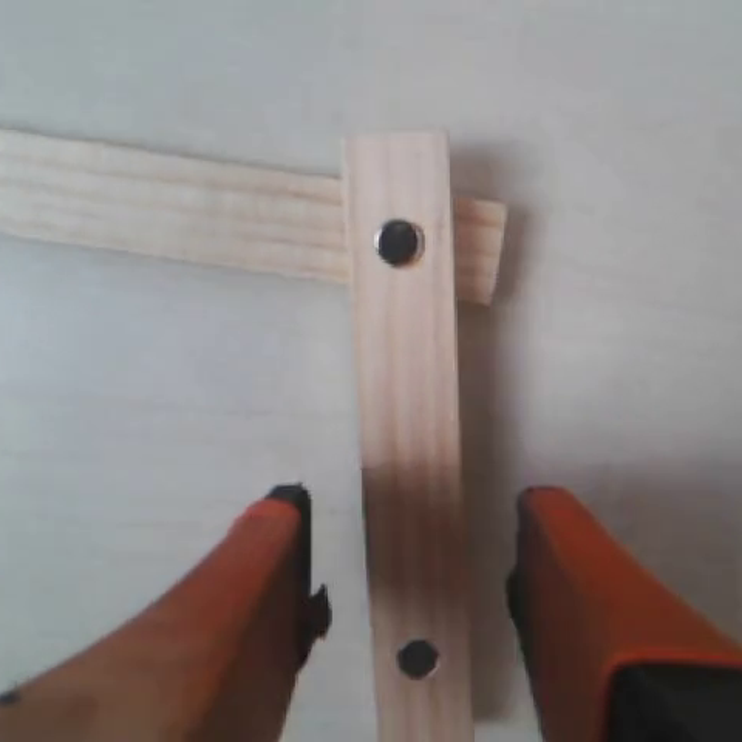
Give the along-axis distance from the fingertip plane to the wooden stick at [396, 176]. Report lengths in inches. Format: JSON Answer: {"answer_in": 0.7}
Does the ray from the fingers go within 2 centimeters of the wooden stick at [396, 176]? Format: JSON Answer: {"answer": false}
